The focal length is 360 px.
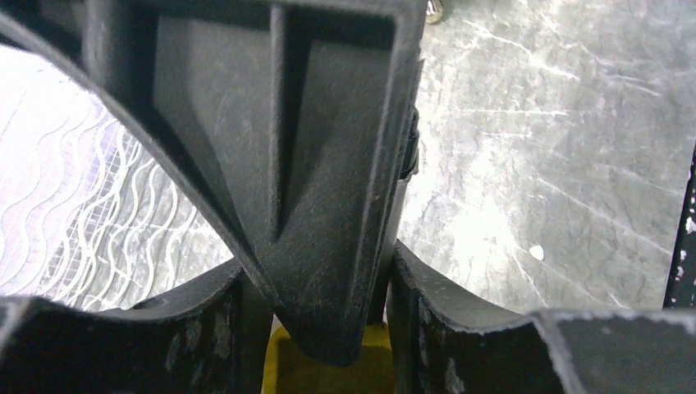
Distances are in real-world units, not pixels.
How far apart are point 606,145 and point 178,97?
11.61 inches

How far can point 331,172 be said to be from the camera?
6.9 centimetres

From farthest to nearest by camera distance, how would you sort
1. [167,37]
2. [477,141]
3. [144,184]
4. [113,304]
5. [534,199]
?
[144,184] > [113,304] > [477,141] > [534,199] > [167,37]

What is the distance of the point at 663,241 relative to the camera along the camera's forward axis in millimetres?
224

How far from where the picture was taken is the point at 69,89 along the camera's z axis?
460 mm

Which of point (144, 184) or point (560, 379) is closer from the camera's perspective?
point (560, 379)

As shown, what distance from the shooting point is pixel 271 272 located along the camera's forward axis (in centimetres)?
8.2

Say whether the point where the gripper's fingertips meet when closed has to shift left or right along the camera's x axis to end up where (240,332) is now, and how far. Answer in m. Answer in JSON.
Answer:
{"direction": "left", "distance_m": 0.021}

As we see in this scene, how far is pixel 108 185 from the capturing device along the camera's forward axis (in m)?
0.511

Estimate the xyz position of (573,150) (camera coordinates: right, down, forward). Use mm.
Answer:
(173, -37, 268)

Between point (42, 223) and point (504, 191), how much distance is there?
546 millimetres

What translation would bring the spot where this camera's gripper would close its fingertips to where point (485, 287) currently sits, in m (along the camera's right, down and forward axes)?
(0.108, 0.048, 0.111)

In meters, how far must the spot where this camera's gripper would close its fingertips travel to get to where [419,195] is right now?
0.177

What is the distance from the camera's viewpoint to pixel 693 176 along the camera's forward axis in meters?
0.230

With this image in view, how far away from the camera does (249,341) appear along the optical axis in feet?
0.318

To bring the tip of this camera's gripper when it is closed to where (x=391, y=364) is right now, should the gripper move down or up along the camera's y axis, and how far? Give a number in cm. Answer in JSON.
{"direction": "down", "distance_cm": 3.5}

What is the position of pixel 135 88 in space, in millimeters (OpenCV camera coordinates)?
(-42, -22, 69)

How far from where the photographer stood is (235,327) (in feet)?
0.278

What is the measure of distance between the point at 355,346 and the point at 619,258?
228 mm

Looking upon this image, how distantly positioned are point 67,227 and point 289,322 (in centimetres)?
54.7

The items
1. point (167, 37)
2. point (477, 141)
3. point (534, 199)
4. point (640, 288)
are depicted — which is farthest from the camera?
point (477, 141)

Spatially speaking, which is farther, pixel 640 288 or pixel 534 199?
pixel 534 199

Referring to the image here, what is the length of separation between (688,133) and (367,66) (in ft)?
0.960

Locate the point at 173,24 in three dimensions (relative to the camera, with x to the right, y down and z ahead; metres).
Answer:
(-0.032, -0.033, 0.065)

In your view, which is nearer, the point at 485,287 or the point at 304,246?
the point at 304,246

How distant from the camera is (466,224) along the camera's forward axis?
28.3cm

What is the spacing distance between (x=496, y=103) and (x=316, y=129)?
0.290 meters
